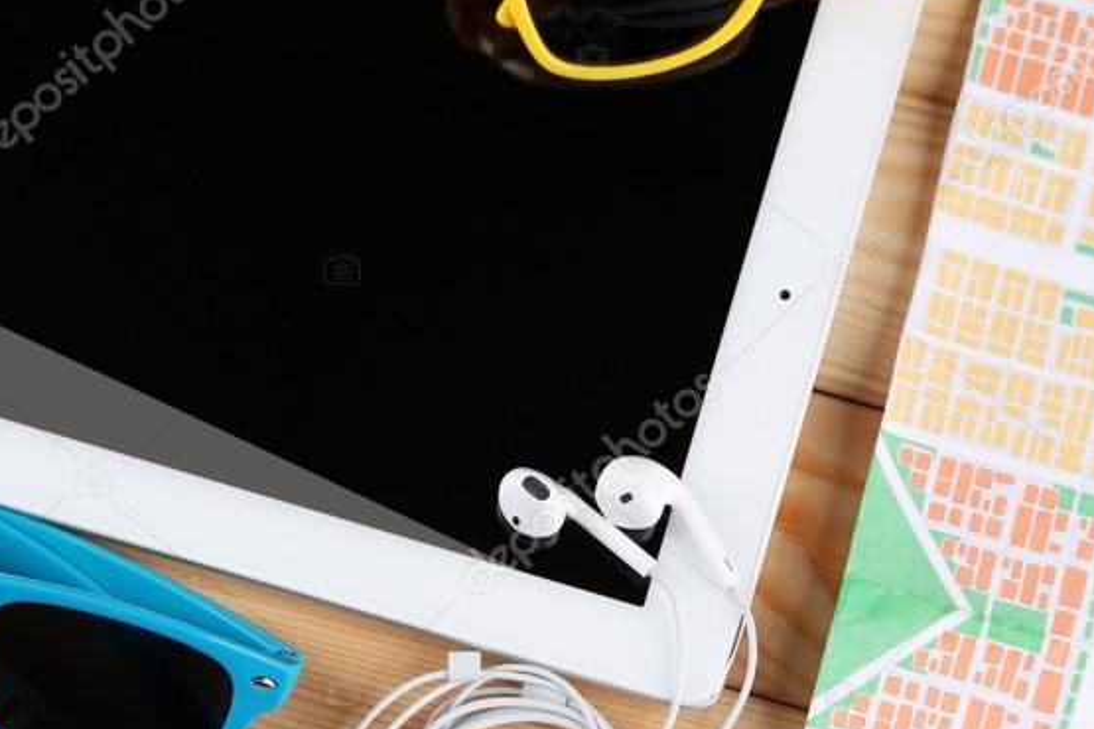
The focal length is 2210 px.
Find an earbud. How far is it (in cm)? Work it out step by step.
Position in the image: (558, 509)
Opposite edges: (501, 483), (651, 562)
Span in pixels = √((651 − 501)² + (562 − 483)²) = 170 px
True span ≈ 3.5 cm
Depth = focal length × true span / span in pixels = 2210 × 3.5 / 170 = 45.5 cm
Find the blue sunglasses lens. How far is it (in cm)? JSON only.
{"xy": [99, 698], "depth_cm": 48.0}
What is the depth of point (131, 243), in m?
0.473
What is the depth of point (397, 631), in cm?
48.9
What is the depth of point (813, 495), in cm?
49.5
